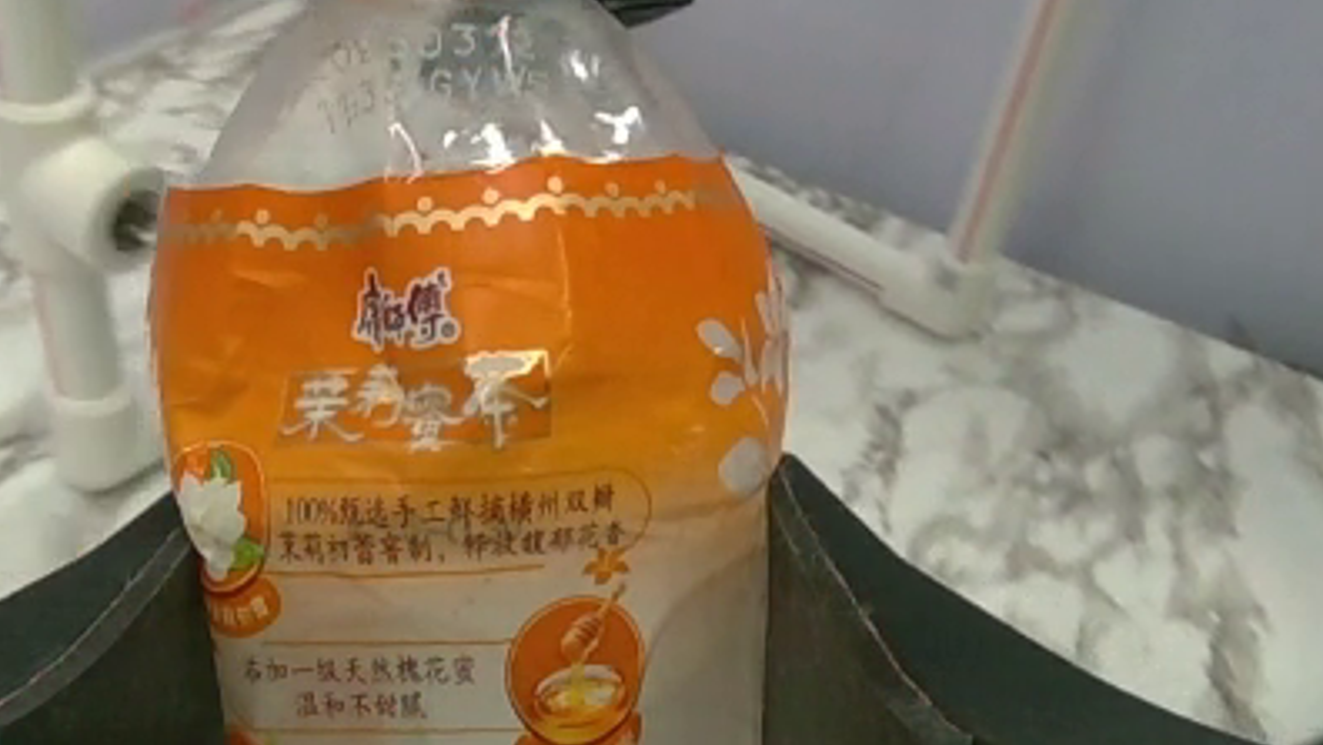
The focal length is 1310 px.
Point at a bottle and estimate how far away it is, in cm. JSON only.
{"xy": [472, 329], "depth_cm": 10.3}
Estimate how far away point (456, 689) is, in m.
0.106
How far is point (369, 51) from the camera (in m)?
0.113
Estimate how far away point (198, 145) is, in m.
0.733
